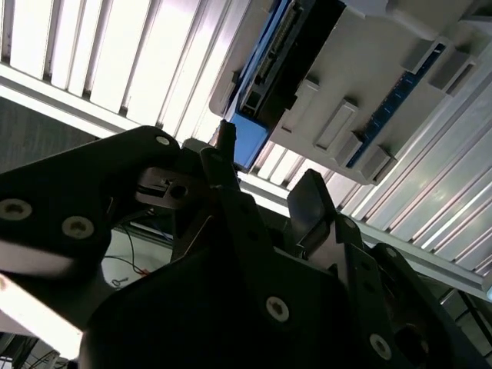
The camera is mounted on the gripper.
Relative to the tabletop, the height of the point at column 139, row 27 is 0.00 meters.
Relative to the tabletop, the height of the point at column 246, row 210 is 0.24 meters.
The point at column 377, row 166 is 0.03 meters above the tabletop.
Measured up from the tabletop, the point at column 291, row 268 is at 0.25 meters.
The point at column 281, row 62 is 0.15 meters above the tabletop.
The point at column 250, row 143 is 0.16 meters above the tabletop.
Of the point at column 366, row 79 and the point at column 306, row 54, the point at column 366, row 79 is lower.
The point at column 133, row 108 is 0.00 meters above the tabletop.
